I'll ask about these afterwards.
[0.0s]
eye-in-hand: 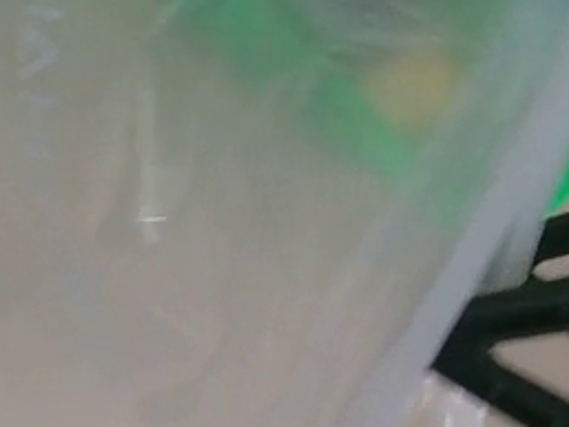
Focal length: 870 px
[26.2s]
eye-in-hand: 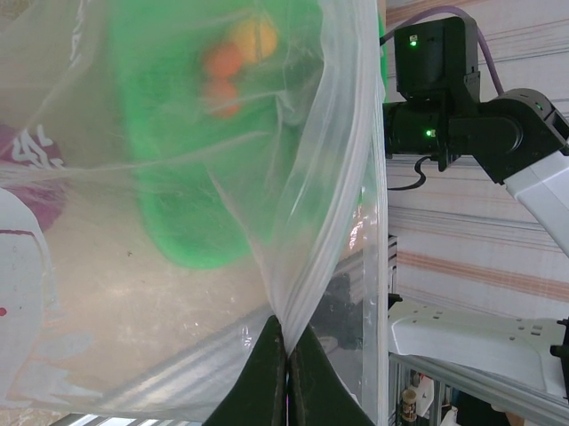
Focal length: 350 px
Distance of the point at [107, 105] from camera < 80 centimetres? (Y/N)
Y.

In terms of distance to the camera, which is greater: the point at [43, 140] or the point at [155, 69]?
point at [155, 69]

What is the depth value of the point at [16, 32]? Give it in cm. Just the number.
26.2

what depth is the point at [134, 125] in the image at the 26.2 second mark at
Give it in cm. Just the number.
33.5

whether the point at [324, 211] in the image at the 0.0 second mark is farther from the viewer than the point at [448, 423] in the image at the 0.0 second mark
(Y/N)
N.

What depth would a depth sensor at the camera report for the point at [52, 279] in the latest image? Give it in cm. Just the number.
30.1

